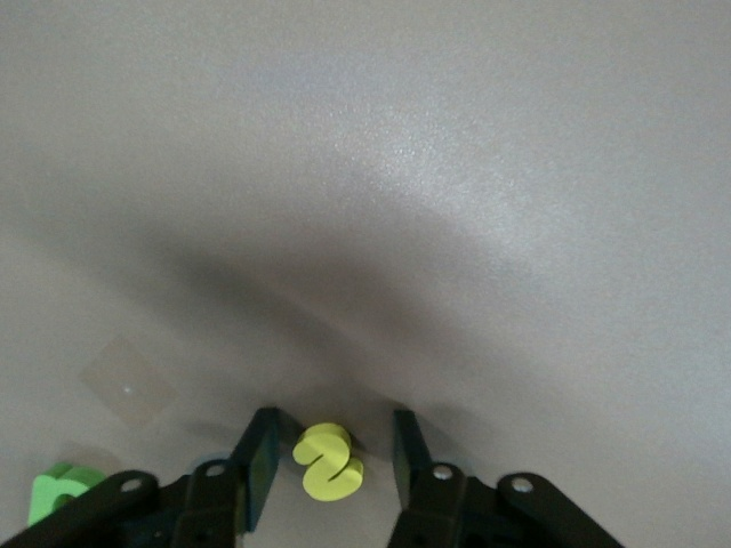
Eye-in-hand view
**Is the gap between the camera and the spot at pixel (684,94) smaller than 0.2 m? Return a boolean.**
true

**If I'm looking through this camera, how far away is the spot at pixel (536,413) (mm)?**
That's 154 mm.

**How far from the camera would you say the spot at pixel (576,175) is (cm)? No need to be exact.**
14 cm.

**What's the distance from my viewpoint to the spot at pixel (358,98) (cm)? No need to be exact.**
Its depth is about 14 cm.

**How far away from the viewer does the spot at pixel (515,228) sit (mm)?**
146 mm from the camera.

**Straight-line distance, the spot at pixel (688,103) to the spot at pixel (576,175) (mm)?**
The distance is about 41 mm.

